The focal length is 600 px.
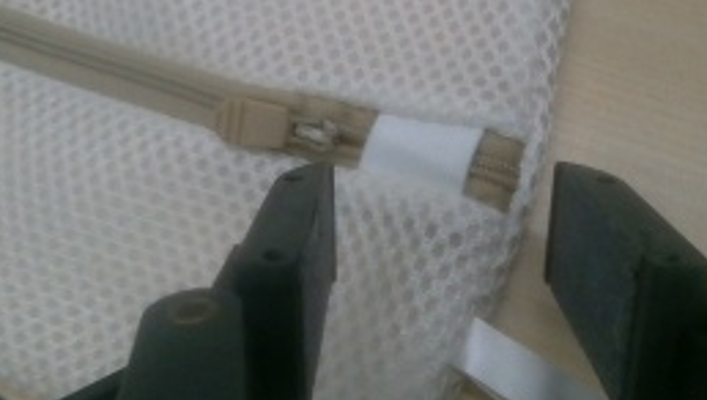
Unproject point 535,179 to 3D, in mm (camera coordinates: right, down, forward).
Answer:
(33, -4, 107)

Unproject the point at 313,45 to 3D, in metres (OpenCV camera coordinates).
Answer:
(-0.009, -0.035, 0.132)

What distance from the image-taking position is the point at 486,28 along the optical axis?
12.1 centimetres

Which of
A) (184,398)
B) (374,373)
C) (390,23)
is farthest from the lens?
(390,23)

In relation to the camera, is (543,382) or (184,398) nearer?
(184,398)

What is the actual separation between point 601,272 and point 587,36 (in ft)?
0.26

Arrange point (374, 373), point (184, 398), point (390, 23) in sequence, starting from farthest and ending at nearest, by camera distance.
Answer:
point (390, 23), point (374, 373), point (184, 398)

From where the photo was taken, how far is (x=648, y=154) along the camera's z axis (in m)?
0.13

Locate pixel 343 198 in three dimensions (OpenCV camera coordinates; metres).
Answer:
(-0.002, 0.000, 0.112)

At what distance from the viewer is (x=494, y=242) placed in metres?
0.10

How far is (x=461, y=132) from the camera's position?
0.11 meters

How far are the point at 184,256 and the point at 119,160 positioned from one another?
2.9cm

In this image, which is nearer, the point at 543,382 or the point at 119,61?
the point at 543,382

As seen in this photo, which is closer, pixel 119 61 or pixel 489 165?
pixel 489 165

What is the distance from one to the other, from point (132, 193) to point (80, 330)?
29 millimetres

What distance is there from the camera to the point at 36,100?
5.80 inches

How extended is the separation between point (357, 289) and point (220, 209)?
1.40 inches

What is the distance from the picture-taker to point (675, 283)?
6.5 centimetres

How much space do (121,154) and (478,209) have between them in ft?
0.26

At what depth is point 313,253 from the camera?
0.08 m

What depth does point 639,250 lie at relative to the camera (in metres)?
0.07

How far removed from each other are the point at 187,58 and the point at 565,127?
3.47 inches

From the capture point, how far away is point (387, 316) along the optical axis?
0.333 feet
